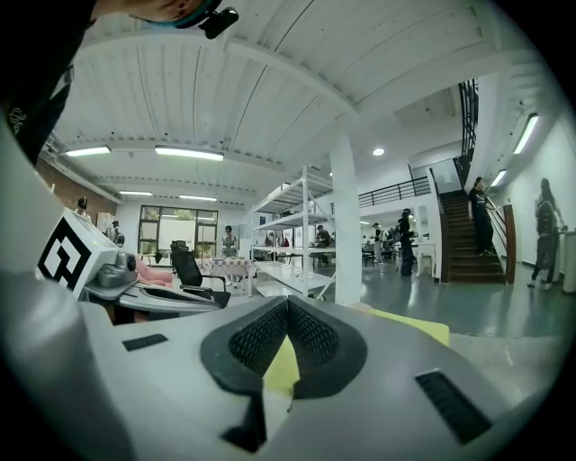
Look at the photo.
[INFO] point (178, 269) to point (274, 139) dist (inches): 98.6
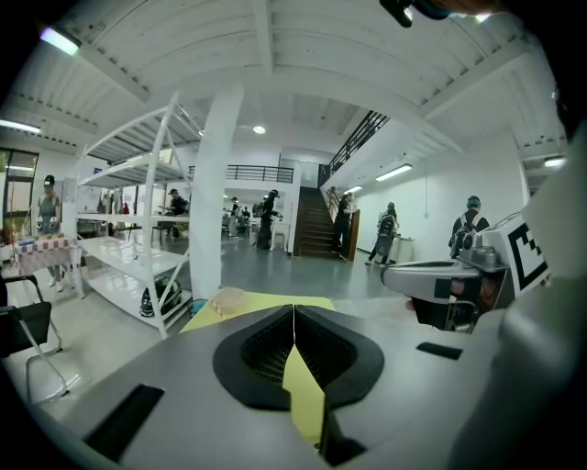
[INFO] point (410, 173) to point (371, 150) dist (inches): 49.3
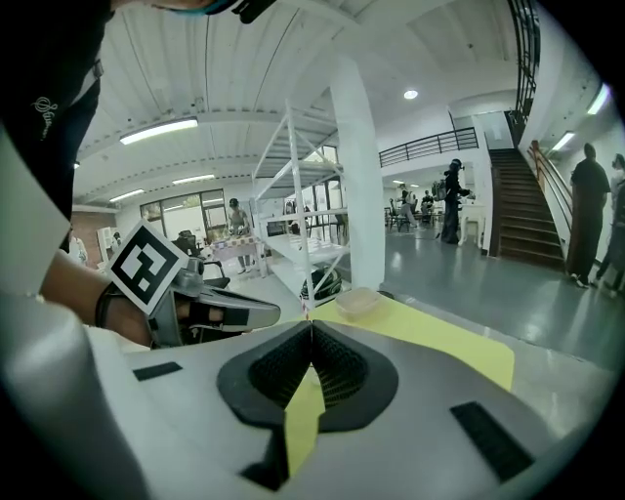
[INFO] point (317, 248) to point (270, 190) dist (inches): 44.6
